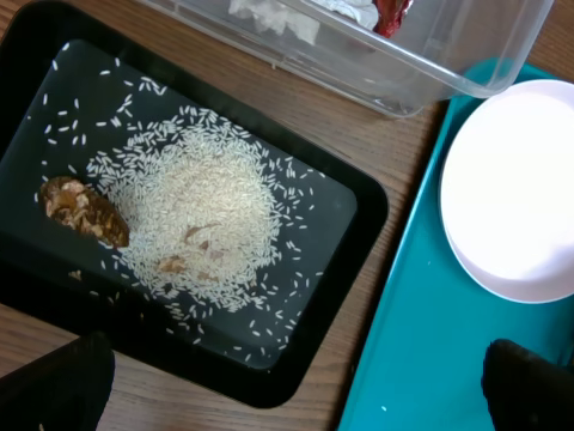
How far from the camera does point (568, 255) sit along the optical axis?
0.341m

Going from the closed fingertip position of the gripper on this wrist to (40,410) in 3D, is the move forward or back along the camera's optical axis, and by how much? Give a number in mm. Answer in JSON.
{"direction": "back", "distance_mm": 24}

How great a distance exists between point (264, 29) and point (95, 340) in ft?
0.812

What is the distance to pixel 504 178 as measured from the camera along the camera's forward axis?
0.327 m

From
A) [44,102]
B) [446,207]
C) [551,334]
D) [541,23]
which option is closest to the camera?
[541,23]

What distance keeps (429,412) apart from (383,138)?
0.244 m

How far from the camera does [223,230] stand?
0.297m

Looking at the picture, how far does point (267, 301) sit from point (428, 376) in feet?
0.526

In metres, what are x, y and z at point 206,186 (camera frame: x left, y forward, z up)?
(0.060, 0.293, 0.022)

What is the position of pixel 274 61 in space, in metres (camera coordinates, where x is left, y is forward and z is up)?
(0.009, 0.295, 0.116)

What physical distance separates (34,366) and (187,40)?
0.877 ft

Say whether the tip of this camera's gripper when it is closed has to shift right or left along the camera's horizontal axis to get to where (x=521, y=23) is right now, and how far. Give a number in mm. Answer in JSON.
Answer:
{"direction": "right", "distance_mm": 134}

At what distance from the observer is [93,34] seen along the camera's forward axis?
0.269 m

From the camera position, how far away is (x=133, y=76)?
0.926 feet

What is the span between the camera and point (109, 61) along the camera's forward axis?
0.279 m

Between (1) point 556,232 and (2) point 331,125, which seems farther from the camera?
(1) point 556,232

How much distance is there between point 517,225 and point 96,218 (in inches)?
13.25

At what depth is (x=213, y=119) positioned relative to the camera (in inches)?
11.50

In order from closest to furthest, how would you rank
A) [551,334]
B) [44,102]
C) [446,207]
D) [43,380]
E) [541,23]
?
[43,380]
[541,23]
[44,102]
[446,207]
[551,334]

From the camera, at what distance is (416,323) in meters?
0.330

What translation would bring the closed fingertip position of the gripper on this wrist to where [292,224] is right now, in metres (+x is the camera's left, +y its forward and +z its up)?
(-0.002, 0.212, 0.027)

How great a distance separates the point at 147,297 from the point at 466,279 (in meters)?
0.265

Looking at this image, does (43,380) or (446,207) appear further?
(446,207)

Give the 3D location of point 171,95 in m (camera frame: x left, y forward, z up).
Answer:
(0.084, 0.287, 0.088)

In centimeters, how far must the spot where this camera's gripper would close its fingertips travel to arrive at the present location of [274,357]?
23.6

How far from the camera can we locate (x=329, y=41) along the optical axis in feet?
0.871

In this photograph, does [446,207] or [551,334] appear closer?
[446,207]
